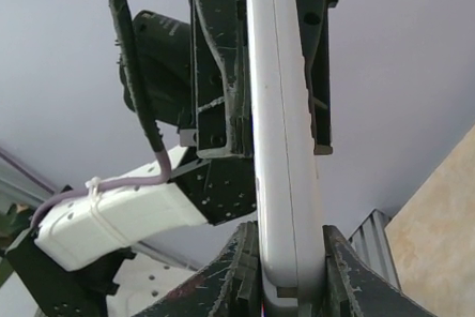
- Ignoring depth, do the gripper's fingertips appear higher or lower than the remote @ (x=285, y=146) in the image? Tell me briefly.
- In the image, the gripper's fingertips appear lower than the remote @ (x=285, y=146).
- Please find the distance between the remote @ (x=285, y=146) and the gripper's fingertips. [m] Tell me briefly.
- 0.035 m from the fingertips.
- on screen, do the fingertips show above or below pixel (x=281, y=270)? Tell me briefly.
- In the image, the fingertips are above pixel (x=281, y=270).
